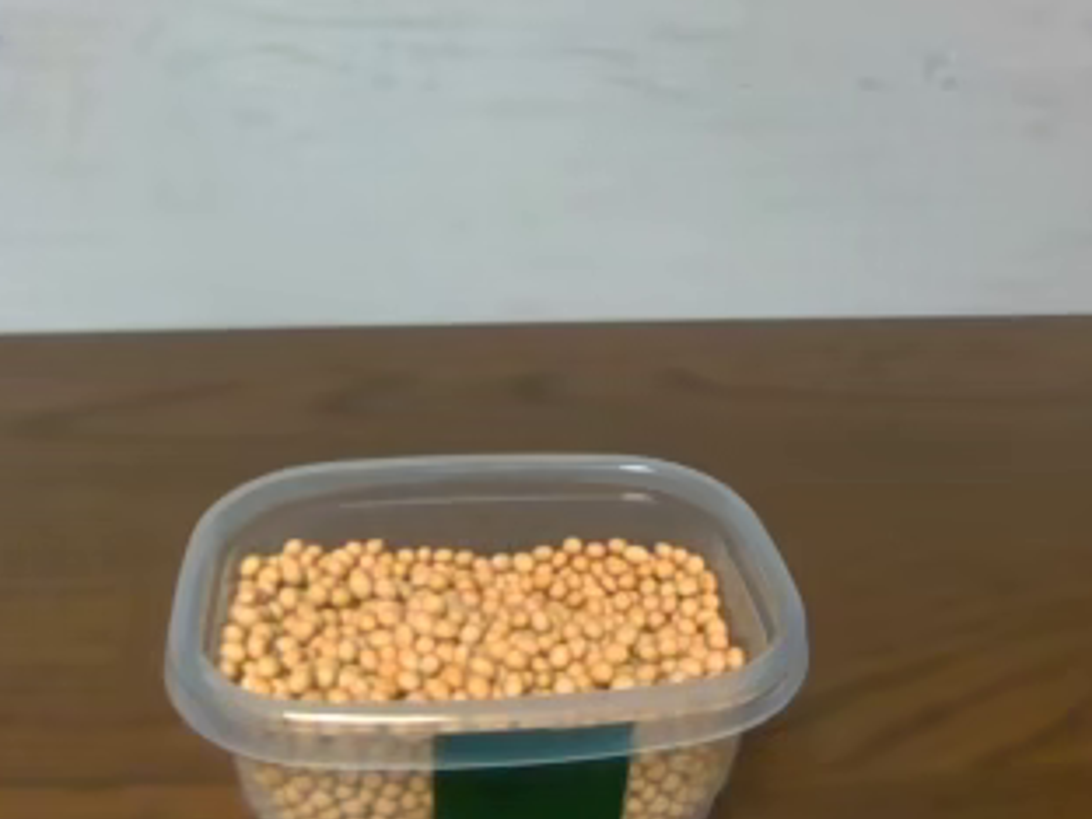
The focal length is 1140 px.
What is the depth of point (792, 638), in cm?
28.3
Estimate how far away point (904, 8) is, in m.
0.572
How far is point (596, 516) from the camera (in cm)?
35.0
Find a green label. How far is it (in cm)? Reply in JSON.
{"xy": [530, 813], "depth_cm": 27.7}
